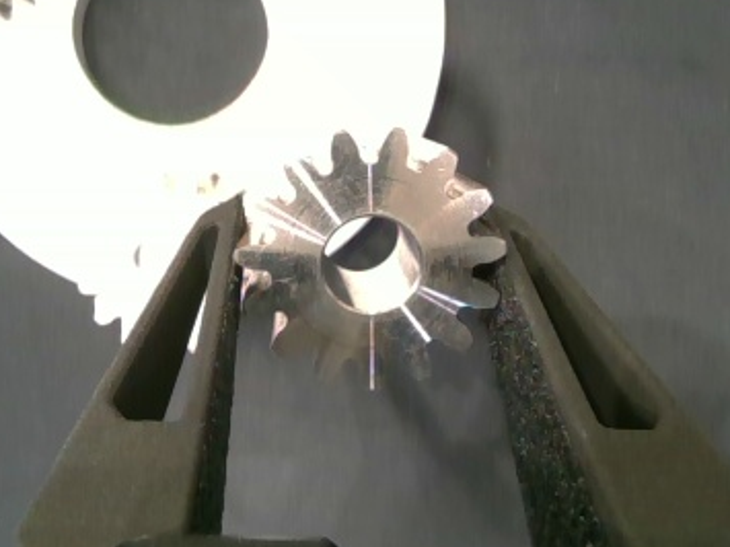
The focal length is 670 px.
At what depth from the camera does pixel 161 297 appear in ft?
0.300

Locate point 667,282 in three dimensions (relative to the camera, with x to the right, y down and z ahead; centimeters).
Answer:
(8.3, 0.2, 19.3)

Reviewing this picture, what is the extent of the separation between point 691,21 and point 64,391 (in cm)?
20.0

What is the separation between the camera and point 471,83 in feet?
0.584

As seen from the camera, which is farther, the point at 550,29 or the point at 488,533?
the point at 488,533

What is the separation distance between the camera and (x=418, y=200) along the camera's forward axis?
0.103 m

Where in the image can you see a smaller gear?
[365,260]

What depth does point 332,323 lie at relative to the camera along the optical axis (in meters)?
0.106

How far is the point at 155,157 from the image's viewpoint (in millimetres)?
165

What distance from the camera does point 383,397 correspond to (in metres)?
0.196

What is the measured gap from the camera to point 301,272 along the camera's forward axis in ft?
0.341

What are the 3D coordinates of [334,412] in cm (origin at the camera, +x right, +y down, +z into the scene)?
(-1.0, 4.0, 19.6)

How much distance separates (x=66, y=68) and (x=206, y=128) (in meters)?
0.038

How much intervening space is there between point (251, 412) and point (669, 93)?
0.144 metres

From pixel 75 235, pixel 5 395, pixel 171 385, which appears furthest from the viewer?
pixel 5 395

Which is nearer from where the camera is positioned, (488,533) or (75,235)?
(75,235)

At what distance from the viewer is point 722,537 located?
0.069 m

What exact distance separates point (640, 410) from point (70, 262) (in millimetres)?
136
